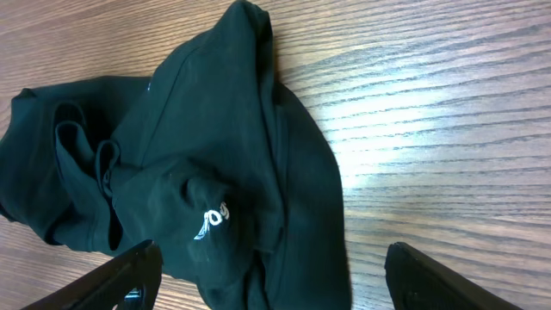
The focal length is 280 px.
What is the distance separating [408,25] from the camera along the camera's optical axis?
197 mm

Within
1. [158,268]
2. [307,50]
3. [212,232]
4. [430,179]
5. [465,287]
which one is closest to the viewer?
[465,287]

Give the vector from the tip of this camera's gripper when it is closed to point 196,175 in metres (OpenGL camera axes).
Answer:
(-0.050, 0.021, -0.088)

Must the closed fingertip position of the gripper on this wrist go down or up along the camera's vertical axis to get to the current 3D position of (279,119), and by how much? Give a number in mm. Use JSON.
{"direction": "up", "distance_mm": 58}

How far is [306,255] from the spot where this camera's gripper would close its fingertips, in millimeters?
106

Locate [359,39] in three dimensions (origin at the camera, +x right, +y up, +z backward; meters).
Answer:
(0.065, 0.086, -0.209)

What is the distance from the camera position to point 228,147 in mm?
197

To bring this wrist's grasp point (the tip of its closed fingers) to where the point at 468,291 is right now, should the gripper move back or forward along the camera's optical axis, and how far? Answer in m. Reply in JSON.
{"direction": "back", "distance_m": 0.035}

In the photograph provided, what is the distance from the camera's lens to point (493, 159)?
0.574 ft

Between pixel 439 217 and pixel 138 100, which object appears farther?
pixel 138 100

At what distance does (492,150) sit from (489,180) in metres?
0.019

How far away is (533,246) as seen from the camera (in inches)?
6.54

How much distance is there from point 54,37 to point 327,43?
338 millimetres

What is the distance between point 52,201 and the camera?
261 millimetres

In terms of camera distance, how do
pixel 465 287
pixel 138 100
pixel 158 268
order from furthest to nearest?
pixel 138 100, pixel 158 268, pixel 465 287

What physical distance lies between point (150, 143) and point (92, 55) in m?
0.162

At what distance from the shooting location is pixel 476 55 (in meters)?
0.181

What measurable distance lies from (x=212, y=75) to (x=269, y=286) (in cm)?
15.5

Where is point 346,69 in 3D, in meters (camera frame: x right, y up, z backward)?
(0.056, 0.064, -0.211)

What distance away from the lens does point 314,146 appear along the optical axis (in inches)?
7.95

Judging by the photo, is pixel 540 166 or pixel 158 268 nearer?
pixel 158 268

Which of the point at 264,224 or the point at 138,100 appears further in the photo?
the point at 138,100

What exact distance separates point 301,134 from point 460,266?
13.4 centimetres

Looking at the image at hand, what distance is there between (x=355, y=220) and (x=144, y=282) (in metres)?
0.155

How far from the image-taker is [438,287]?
0.215 feet

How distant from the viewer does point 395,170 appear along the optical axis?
195 millimetres

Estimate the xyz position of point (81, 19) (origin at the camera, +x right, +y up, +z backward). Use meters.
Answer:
(-0.224, 0.157, -0.323)
